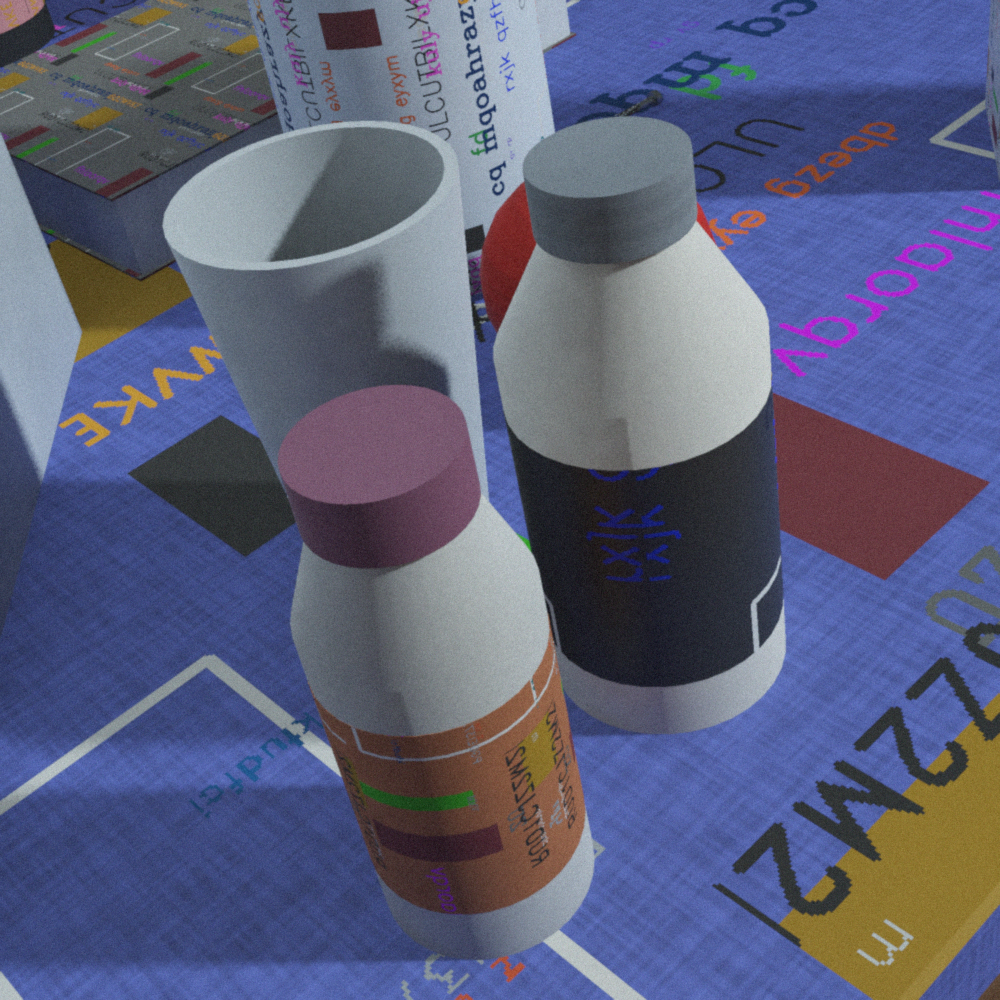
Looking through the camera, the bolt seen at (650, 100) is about 54.6 cm away.
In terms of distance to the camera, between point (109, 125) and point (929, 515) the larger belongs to point (109, 125).
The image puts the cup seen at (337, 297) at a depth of 29.5 cm.
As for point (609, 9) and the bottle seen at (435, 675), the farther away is point (609, 9).
